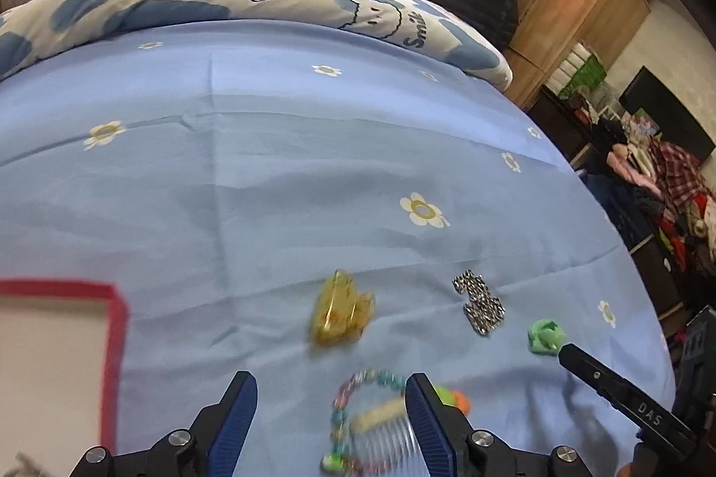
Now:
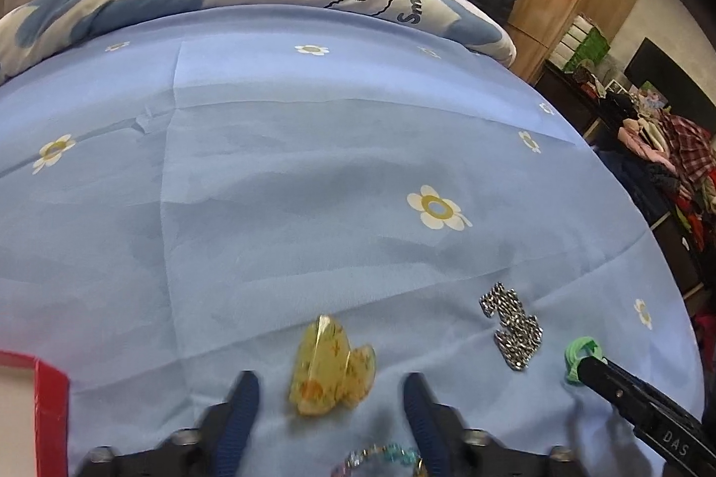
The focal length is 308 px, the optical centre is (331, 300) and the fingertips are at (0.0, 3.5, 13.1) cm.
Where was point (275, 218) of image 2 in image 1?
[302, 206]
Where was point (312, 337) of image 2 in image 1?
[330, 285]
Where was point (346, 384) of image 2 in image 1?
[354, 318]
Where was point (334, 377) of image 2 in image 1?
[346, 311]
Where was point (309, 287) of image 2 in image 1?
[327, 256]
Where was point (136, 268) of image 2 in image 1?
[193, 231]
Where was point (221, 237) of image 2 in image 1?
[262, 215]
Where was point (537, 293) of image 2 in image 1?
[503, 281]
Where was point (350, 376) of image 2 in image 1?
[357, 312]
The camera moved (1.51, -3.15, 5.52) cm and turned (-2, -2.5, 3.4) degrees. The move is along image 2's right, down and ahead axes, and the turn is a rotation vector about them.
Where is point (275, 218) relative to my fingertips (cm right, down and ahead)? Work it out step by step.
Same point in image 1: (302, 206)
Lens distortion: small
Corrected for the turn = (302, 206) rotated by (2, 2.5, -3.4) degrees = (309, 196)
Shift in x = 309 - 275 = 34 px
Pixels from centre = 309 - 331 = -22 px
Depth = (focal length * move right - pixels from centre * move ahead) / shift = (308 * 1.51 - (-22) * 5.52) / 34 = (465.08 - (-121.44)) / 34 = 586.52 / 34 = 17.3 cm
Right of the camera: about -3.2 cm
Down from the camera: about -4.8 cm
From the fingertips = (right, down, depth) - fingertips = (-3.2, -4.8, 17.3) - (0.0, 3.5, 13.1) = (-3.2, -8.3, 4.2) cm
Would the fingertips close on that exact spot? no
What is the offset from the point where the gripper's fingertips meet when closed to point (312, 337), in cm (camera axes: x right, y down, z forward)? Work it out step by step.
Same point in image 1: (330, 285)
Lens distortion: small
Corrected for the turn = (330, 285) rotated by (2, 2.5, -3.4) degrees = (342, 274)
Shift in y = 274 - 337 = -63 px
Pixels from centre = 274 - 300 = -26 px
Depth = (focal length * move down - pixels from centre * move ahead) / shift = (308 * (-3.15) - (-26) * 5.52) / (-63) = (-970.2 - (-143.52)) / (-63) = -826.68 / (-63) = 13.1 cm
Right of the camera = (x - centre x) * depth / focal length = (312 - 331) * 13.1 / 308 = -0.8 cm
Down from the camera = (y - centre y) * depth / focal length = (337 - 300) * 13.1 / 308 = 1.6 cm
From the fingertips = (right, down, depth) - fingertips = (-0.8, 1.6, 13.1) - (0.0, 3.5, 13.1) = (-0.8, -1.9, 0.0) cm
Would the fingertips close on that exact spot? no
